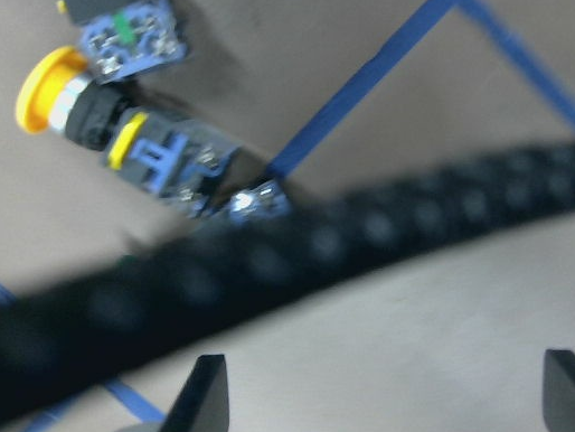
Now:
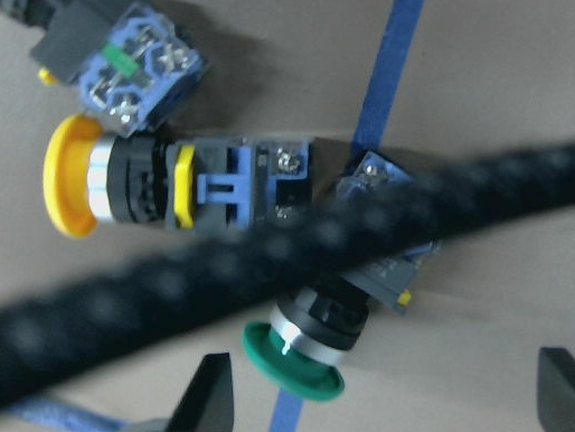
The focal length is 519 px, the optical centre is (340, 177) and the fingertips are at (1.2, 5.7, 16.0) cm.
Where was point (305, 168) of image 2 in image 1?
[221, 168]
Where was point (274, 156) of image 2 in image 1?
[202, 150]
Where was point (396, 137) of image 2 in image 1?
[302, 176]
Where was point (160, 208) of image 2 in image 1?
[101, 144]
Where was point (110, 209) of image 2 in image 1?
[64, 126]
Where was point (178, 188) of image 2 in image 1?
[120, 140]
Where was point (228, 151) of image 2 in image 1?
[169, 132]
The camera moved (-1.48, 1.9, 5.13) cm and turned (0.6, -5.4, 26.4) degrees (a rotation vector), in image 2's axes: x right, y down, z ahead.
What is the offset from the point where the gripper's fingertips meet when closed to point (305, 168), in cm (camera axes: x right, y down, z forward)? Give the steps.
Same point in image 1: (221, 168)
Lens distortion: small
With the camera's turn undone = (221, 168) rotated by (-0.6, 5.4, -26.4) degrees = (279, 215)
Shift in y = 215 - 168 = 47 px
Pixels from centre = 215 - 177 = 38 px
Depth = (focal length · move down - pixels from centre · move ahead) / shift = (519 · 1.9 - 38 · 5.13) / 47 = (986.1 - 194.94) / 47 = 791.16 / 47 = 16.8 cm
Right of the camera = (x - centre x) · depth / focal length = (305 - 340) · 16.8 / 519 = -1.1 cm
Down from the camera = (y - centre y) · depth / focal length = (168 - 177) · 16.8 / 519 = -0.3 cm
Offset = (right, down, depth) - fingertips = (-1.1, -0.3, 16.8) - (1.2, 5.7, 16.0) = (-2.3, -6.0, 0.8) cm
Would the fingertips close on that exact spot? no
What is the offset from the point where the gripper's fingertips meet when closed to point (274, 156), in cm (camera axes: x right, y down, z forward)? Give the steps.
Same point in image 1: (202, 150)
Lens distortion: small
With the camera's turn undone = (202, 150) rotated by (-0.6, 5.4, -26.4) degrees = (255, 208)
Shift in y = 208 - 156 = 52 px
Pixels from centre = 208 - 177 = 31 px
Depth = (focal length · move down - pixels from centre · move ahead) / shift = (519 · 1.9 - 31 · 5.13) / 52 = (986.1 - 159.03) / 52 = 827.07 / 52 = 15.9 cm
Right of the camera = (x - centre x) · depth / focal length = (274 - 340) · 15.9 / 519 = -2.0 cm
Down from the camera = (y - centre y) · depth / focal length = (156 - 177) · 15.9 / 519 = -0.6 cm
Offset = (right, down, depth) - fingertips = (-2.0, -0.6, 15.9) - (1.2, 5.7, 16.0) = (-3.2, -6.3, -0.1) cm
Would the fingertips close on that exact spot? no
